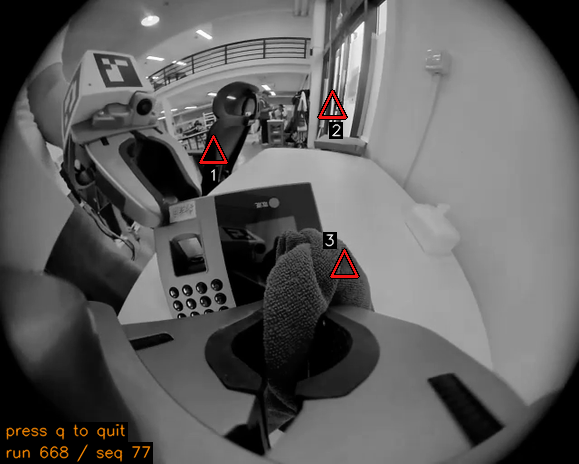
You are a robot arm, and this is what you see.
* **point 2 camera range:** 203.9 centimetres
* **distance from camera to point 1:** 41.3 centimetres
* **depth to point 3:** 8.6 centimetres
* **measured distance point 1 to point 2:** 286.7 centimetres
